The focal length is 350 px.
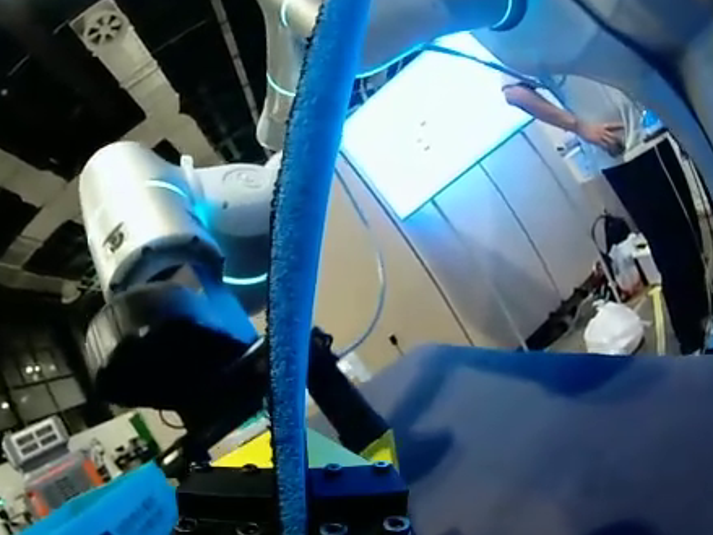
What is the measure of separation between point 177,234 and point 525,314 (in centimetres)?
235.9

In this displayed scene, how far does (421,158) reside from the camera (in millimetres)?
1773

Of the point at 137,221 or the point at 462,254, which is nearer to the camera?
the point at 137,221

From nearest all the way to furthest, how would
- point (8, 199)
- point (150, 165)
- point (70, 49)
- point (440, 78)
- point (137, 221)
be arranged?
point (137, 221) → point (150, 165) → point (440, 78) → point (70, 49) → point (8, 199)

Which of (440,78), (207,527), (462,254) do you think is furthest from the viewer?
(462,254)

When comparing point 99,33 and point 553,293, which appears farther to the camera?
point 99,33

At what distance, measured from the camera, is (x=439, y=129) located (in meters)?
1.698

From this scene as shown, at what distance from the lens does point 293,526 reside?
60mm

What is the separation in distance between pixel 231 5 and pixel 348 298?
3927 millimetres

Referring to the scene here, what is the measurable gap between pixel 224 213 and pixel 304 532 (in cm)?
27.5

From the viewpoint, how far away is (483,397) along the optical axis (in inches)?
15.75

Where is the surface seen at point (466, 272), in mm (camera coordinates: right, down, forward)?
(693, 20, 2075)

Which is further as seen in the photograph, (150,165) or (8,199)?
(8,199)

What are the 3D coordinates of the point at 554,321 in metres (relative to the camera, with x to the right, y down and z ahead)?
(1.405, 0.330, 2.101)

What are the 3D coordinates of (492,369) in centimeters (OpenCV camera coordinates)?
(20.6, 14.3, 46.4)

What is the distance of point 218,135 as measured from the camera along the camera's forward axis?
529.0 cm

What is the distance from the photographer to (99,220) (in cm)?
21.1

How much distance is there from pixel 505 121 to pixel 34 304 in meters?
9.087

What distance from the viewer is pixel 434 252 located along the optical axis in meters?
2.074

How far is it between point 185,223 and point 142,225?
0.105 feet

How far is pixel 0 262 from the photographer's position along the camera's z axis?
12.369ft

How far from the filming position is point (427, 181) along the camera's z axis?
178.7 centimetres

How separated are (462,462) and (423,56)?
1923 mm
